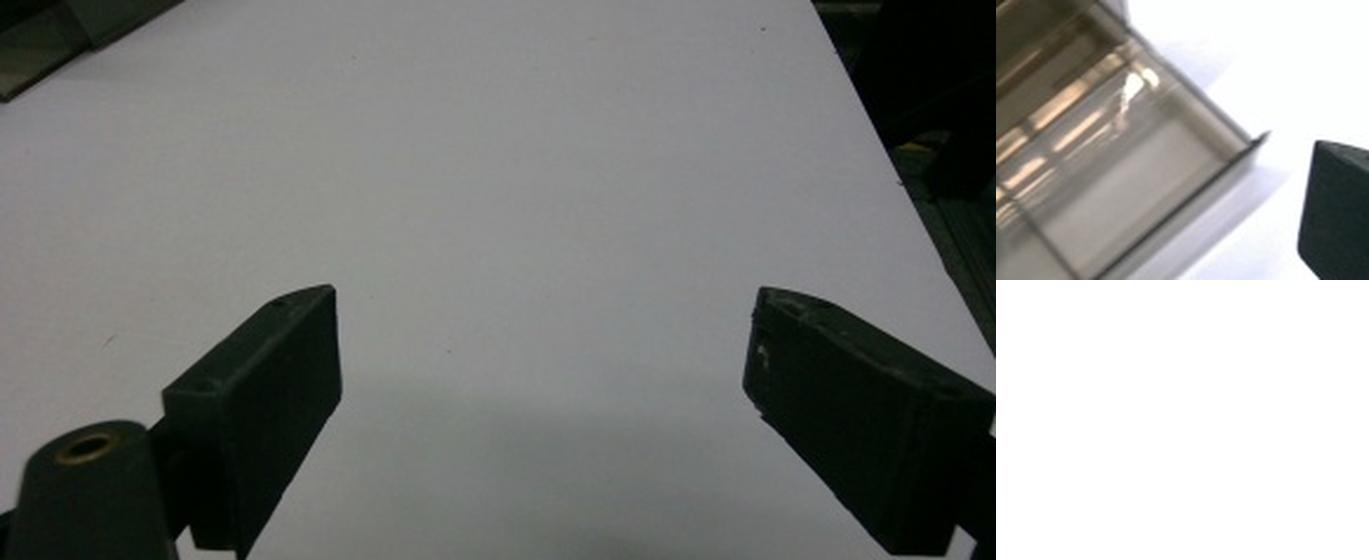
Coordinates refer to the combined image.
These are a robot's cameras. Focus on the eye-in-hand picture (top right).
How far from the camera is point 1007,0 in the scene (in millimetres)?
155

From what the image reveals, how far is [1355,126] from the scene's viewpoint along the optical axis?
21.1cm

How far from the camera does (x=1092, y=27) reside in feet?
0.729

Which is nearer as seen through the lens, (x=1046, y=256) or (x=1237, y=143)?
(x=1046, y=256)

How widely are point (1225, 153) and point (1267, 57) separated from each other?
0.044 meters

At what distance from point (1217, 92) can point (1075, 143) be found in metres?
0.059

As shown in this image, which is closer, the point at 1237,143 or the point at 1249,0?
the point at 1237,143

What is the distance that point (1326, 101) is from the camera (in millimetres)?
215

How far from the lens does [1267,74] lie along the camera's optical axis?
8.60 inches

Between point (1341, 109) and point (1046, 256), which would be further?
point (1341, 109)

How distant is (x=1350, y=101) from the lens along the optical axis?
0.707ft

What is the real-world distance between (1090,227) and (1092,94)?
0.178 ft

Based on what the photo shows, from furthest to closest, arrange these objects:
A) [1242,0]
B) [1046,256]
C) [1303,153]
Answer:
1. [1242,0]
2. [1303,153]
3. [1046,256]

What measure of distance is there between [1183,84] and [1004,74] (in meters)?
0.073

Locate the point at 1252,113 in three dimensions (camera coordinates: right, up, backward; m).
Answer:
(0.025, 0.009, -0.211)

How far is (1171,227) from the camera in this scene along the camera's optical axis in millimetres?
194

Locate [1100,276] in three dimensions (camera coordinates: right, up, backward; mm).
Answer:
(-29, -48, -185)

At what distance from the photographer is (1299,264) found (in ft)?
0.626

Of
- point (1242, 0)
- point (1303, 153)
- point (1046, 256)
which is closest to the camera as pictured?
point (1046, 256)

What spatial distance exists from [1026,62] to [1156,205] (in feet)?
0.262

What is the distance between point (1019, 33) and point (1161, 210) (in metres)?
0.089

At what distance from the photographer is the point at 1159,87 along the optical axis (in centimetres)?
21.4

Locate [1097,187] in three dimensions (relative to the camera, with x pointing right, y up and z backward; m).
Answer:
(-0.032, -0.018, -0.198)
